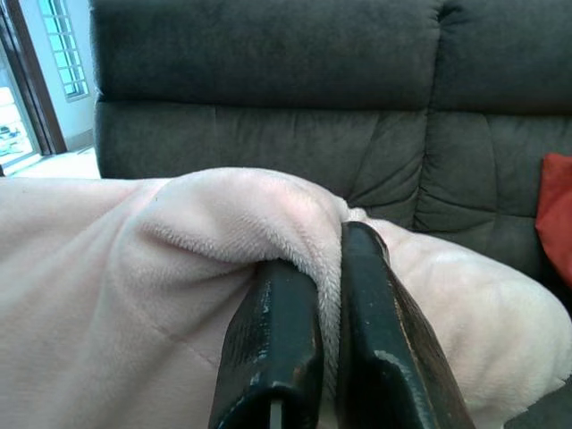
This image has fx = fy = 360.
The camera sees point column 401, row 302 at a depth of 6.3 centimetres.
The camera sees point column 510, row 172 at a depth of 66.1 centimetres.
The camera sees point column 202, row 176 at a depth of 8.8 centimetres.
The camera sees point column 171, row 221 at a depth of 7.9 centimetres.
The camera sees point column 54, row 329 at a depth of 9.3 centimetres.
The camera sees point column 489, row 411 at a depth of 8.0 centimetres.
